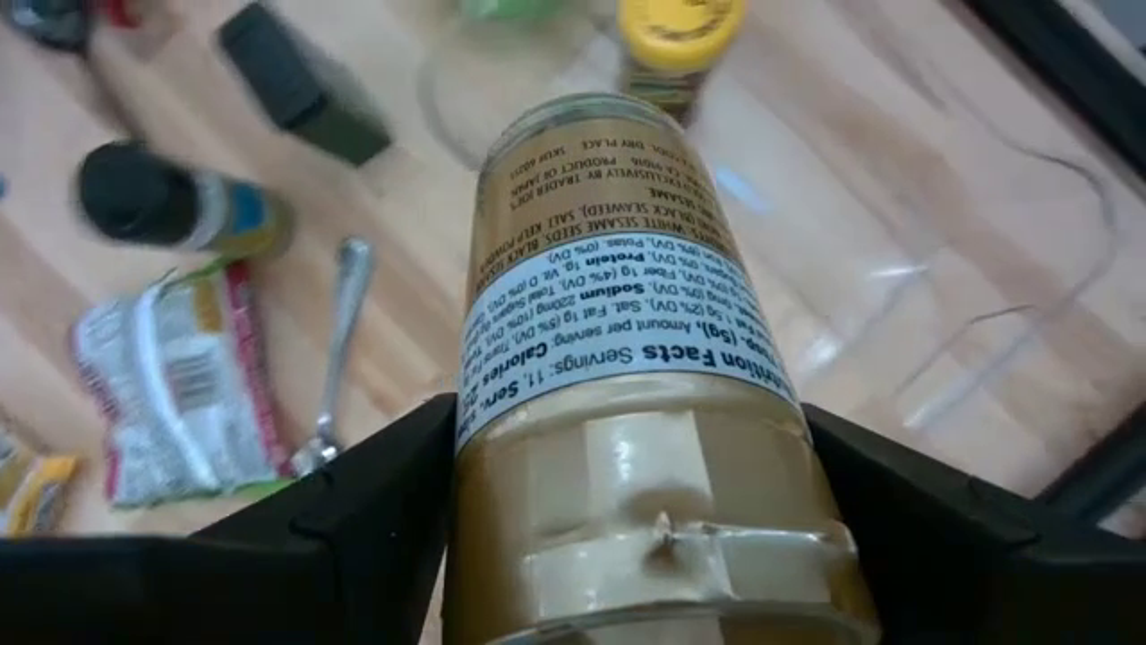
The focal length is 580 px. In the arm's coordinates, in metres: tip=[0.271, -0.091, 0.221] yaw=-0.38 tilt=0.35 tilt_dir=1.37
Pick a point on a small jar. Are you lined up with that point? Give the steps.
Small jar: at (156, 205)
Going straight down, the gripper lands at: (630, 425)
Offset right in the image ≈ -0.201 m
Offset up in the image ≈ 0.069 m
Image right, in the arm's axes = (cos(yaw), sin(yaw)) = (cos(-0.38), sin(-0.38)) = (0.929, -0.371)
Image up, in the arm's axes = (-sin(yaw), cos(yaw)) = (0.371, 0.929)
Move = offset right · image right + offset up · image up = -0.201 · (0.929, -0.371) + 0.069 · (0.371, 0.929) = (-0.161, 0.139) m
Target = tip + move = (0.271, -0.091) + (-0.161, 0.139) = (0.110, 0.048) m
Distance to move = √((-0.161)² + 0.139²) = 0.213 m
Lined up (within 0.02 m)? 0.213 ≥ 0.02, so no
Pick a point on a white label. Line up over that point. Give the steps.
White label: at (631, 303)
Going straight down, the gripper lands at: (630, 425)
Offset right in the image ≈ 0.000 m
Offset up in the image ≈ 0.022 m
Image right, in the arm's axes = (cos(yaw), sin(yaw)) = (cos(-0.38), sin(-0.38)) = (0.929, -0.371)
Image up, in the arm's axes = (-sin(yaw), cos(yaw)) = (0.371, 0.929)
Move = offset right · image right + offset up · image up = 0.000 · (0.929, -0.371) + 0.022 · (0.371, 0.929) = (0.008, 0.020) m
Target = tip + move = (0.271, -0.091) + (0.008, 0.020) = (0.279, -0.071) m
Distance to move = √(0.008² + 0.020²) = 0.022 m
Lined up before the move (within 0.02 m)? 0.022 ≥ 0.02, so no
